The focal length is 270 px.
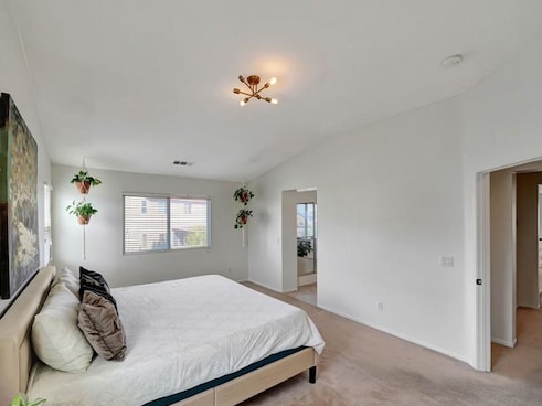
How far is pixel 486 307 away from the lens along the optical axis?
2885 mm

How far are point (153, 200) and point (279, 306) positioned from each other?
365 cm

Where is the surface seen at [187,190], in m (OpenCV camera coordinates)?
(-1.80, -0.26, 5.53)

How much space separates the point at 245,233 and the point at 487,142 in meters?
4.61

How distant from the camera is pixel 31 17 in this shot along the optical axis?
5.46ft

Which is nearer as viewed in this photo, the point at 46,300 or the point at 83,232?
the point at 46,300

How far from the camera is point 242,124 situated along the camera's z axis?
12.0ft

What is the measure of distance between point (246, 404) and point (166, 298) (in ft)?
4.48

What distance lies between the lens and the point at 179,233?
5.48m

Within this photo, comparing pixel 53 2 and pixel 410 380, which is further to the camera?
pixel 410 380

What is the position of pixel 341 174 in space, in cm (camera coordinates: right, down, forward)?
(107, -43, 433)

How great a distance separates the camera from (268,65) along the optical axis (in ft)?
8.05

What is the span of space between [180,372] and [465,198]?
317 cm

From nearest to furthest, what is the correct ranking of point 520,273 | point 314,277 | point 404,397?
point 404,397 < point 520,273 < point 314,277

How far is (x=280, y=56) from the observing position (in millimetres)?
2345

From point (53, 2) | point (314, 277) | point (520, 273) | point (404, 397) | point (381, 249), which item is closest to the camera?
point (53, 2)

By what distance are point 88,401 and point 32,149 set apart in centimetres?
198

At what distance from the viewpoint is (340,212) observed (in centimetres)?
433

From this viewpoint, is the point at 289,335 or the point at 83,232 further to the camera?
the point at 83,232

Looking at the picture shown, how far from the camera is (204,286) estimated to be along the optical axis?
341 cm

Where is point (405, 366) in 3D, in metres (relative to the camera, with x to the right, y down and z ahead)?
(1.36, 1.70, 2.84)

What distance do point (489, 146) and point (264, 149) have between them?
2.90 meters

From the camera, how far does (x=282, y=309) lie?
2601 millimetres
